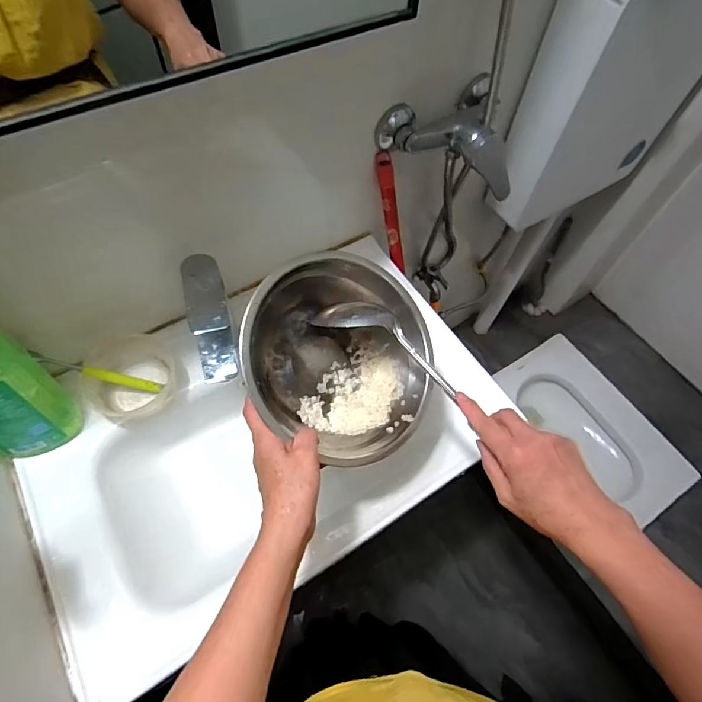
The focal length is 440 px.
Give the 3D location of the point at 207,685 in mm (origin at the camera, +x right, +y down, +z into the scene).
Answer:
(-91, 213, 280)

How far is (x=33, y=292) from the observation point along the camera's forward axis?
632mm

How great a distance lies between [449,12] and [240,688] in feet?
2.310

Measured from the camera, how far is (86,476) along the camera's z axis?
1.768 ft

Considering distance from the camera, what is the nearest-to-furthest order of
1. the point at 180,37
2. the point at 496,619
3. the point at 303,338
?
the point at 303,338
the point at 180,37
the point at 496,619

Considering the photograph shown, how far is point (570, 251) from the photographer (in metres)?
1.271

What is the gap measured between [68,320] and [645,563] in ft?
2.496

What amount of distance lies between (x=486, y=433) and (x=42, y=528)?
1.638ft

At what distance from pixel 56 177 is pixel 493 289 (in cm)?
101.1

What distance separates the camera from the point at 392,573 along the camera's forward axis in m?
1.199

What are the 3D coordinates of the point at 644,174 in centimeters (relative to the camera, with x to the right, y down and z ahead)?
(68.5, -41.1, 102.5)

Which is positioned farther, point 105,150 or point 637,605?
point 105,150

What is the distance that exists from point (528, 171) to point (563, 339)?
0.821 meters

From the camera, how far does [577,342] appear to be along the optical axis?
143.2cm

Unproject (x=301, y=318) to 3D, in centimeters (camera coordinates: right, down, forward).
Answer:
(-5.5, -3.7, 49.3)

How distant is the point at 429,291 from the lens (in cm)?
95.7

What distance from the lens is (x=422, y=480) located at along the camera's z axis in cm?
56.6

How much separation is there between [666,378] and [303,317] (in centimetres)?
135.2

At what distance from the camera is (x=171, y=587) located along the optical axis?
0.519 m

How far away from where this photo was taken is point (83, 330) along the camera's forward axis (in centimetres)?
68.9

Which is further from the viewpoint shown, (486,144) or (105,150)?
(105,150)

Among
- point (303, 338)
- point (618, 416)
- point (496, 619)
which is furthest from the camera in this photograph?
point (618, 416)

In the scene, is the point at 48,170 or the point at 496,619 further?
the point at 496,619
